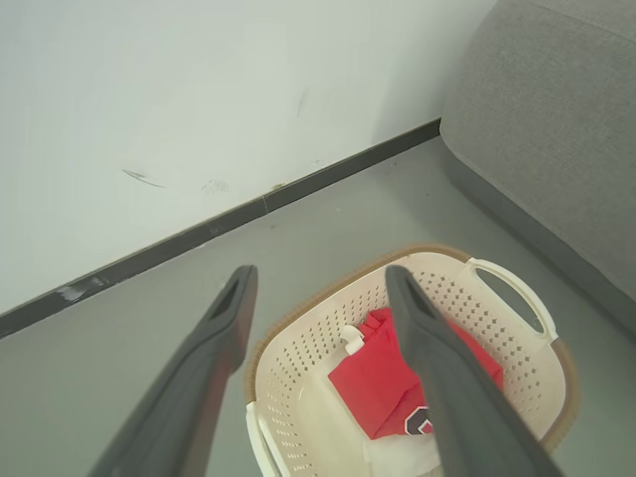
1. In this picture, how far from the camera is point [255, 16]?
roughly 37.0 centimeters
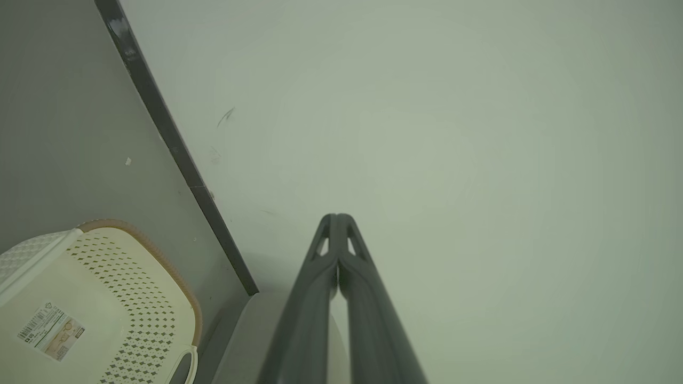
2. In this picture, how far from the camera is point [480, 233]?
roughly 58.4 centimeters
